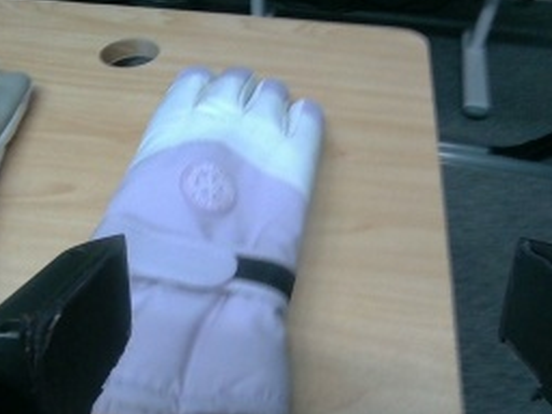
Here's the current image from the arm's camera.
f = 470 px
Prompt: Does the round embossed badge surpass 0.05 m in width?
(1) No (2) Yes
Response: 1

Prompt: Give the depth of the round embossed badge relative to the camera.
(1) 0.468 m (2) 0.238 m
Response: 2

